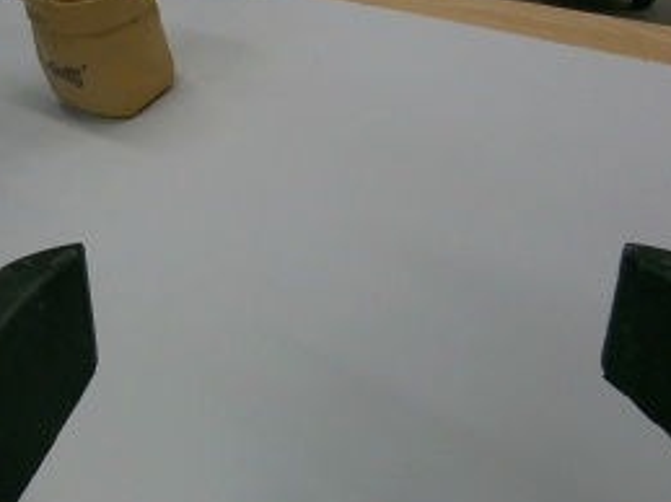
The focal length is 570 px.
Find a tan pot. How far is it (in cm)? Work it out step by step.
Location: (102, 42)
Edge pixels: (40, 54), (159, 20)
Apparent span = √((159 - 40)² + (54 - 20)²) = 124 px
True span ≈ 7.4 cm
Depth = focal length × true span / apparent span = 570 × 7.4 / 124 = 34.0 cm
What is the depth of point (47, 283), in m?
0.078
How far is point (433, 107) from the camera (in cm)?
33.5
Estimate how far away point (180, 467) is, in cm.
19.6
